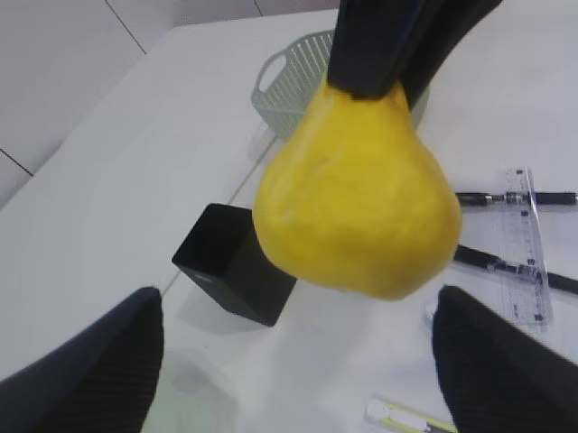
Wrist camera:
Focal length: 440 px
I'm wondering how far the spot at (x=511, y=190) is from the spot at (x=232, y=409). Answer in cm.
approximately 33.7 centimeters
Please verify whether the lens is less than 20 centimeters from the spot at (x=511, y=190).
no
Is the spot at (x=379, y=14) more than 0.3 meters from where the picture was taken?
no
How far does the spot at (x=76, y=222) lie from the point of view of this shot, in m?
approximately 0.747 meters
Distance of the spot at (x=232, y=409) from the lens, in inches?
approximately 16.4 inches
